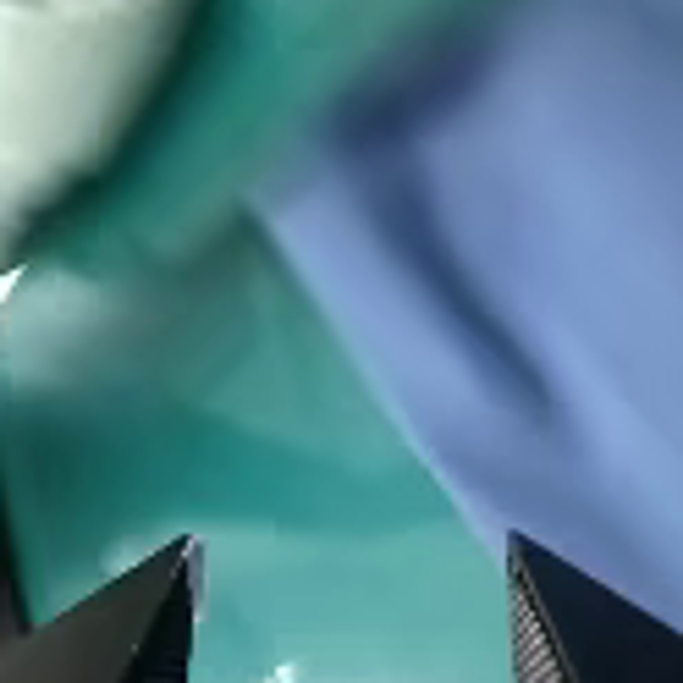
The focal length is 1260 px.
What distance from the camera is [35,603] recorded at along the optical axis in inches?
19.09

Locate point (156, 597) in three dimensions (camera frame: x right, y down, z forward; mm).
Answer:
(-21, 29, 141)

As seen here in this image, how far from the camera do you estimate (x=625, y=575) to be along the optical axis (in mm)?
302

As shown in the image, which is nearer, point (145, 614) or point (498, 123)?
point (145, 614)

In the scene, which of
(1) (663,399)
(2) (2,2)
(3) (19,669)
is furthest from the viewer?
(2) (2,2)

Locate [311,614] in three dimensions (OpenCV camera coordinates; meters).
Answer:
(-0.009, 0.082, 0.377)

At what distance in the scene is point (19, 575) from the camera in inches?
19.49

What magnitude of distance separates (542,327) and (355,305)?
68mm

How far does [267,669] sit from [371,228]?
0.140 metres

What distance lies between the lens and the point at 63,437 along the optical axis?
1.582 feet

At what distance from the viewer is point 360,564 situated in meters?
0.364

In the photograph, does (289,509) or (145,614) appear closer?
(145,614)

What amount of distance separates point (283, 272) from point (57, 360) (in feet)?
0.423

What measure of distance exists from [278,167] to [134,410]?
106 millimetres

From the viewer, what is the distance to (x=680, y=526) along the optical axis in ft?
0.967

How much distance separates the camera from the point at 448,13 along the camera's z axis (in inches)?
14.51

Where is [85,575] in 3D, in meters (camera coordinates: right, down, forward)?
(-0.095, 0.087, 0.463)

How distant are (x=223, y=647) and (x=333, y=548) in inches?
2.39

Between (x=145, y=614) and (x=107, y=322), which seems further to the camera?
(x=107, y=322)

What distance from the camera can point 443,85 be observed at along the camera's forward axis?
0.365 m

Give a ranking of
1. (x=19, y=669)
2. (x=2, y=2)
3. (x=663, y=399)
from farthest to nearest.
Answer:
(x=2, y=2)
(x=663, y=399)
(x=19, y=669)

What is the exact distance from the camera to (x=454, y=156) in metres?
0.358

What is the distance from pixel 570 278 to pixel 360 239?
78 mm
